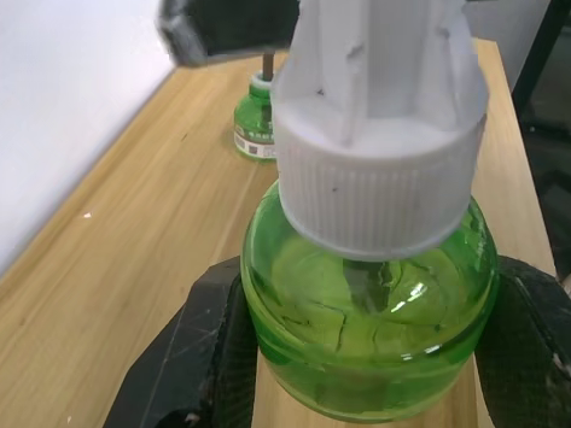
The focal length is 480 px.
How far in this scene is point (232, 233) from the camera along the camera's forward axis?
257 millimetres

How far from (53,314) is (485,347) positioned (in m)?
0.193

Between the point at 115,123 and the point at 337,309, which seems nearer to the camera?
the point at 337,309

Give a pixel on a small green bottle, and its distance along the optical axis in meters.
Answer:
(365, 312), 0.068 meters

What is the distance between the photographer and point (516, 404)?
6.8 centimetres

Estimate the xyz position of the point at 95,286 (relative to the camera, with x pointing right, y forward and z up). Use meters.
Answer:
(-0.088, 0.225, -0.034)

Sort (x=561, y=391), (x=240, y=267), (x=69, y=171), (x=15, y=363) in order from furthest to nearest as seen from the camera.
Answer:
(x=69, y=171) > (x=15, y=363) > (x=240, y=267) > (x=561, y=391)

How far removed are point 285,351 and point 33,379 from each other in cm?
16.0

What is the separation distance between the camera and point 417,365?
70 mm

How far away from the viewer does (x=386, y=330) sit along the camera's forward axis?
0.068 meters

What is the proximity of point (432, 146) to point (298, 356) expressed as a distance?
3.9cm

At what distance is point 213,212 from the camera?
0.267 meters

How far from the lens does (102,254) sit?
241 mm

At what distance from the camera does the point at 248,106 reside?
296 millimetres

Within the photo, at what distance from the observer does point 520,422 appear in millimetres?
66

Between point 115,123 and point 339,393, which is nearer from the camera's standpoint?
point 339,393

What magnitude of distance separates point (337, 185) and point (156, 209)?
0.738 feet

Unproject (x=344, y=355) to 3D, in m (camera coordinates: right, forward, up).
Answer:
(0.009, 0.069, -0.021)
